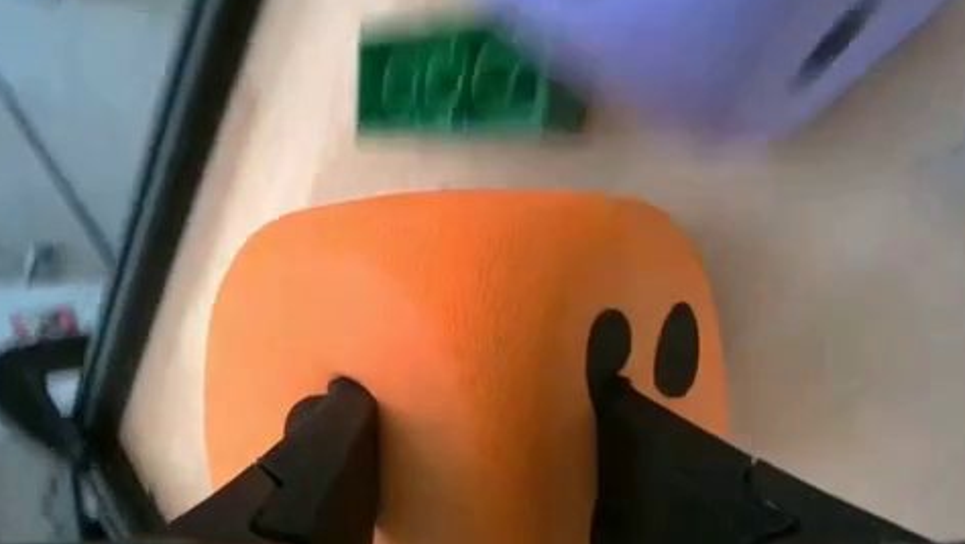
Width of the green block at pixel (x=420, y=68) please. 0.031 m
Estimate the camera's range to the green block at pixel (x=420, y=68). 0.208 m
